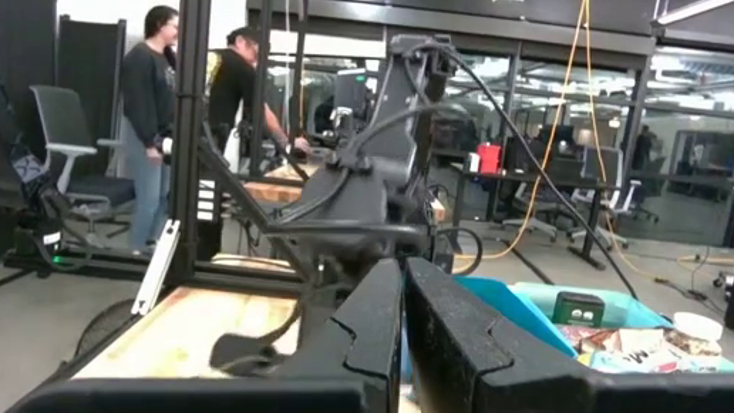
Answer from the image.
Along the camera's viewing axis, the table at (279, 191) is 6 ft out.
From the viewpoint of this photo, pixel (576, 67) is 14 ft away.
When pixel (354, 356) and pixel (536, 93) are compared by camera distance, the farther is pixel (536, 93).
